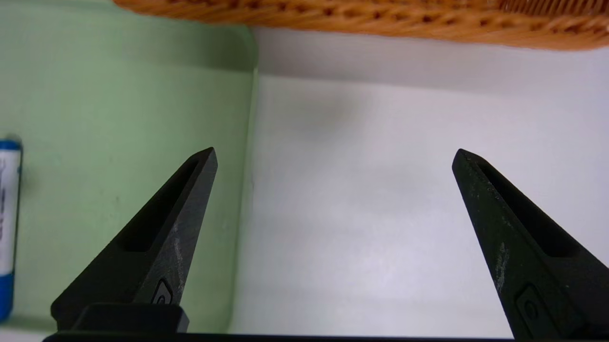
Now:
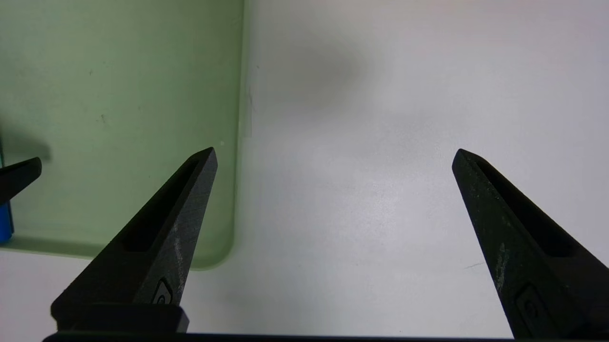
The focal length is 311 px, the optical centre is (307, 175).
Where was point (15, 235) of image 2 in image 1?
[14, 313]
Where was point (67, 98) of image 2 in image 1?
[86, 179]
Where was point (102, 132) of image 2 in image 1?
[113, 209]
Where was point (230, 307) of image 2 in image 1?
out of view
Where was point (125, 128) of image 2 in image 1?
[135, 207]
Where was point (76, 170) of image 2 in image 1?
[85, 245]
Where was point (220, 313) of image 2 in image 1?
out of view
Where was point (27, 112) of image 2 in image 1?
[48, 191]
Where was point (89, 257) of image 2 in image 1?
hidden
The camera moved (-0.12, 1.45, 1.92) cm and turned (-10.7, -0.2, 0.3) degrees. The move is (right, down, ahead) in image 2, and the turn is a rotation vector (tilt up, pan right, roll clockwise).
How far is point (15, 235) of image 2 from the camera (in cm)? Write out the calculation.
Same point in image 1: (14, 313)
Lens distortion: small
With the camera's turn undone = (14, 313) rotated by (10.7, 0.2, -0.3) degrees = (34, 249)
Shift in x = 34 - 15 = 19 px
Pixels from centre = 34 - 307 = -273 px
Depth = (focal length × move right - pixels from centre × move ahead) / shift = (311 × (-0.12) - (-273) × 1.92) / 19 = (-37.32 - (-524.16)) / 19 = 486.84 / 19 = 25.6 cm
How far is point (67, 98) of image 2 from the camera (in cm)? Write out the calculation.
Same point in image 1: (86, 179)
Lens distortion: small
With the camera's turn undone = (86, 179) rotated by (10.7, 0.2, -0.3) degrees = (84, 122)
Shift in y = 122 - 98 = 24 px
Pixels from centre = 122 - 175 = -53 px
Depth = (focal length × move down - pixels from centre × move ahead) / shift = (311 × 1.45 - (-53) × 1.92) / 24 = (450.95 - (-101.76)) / 24 = 552.71 / 24 = 23.0 cm
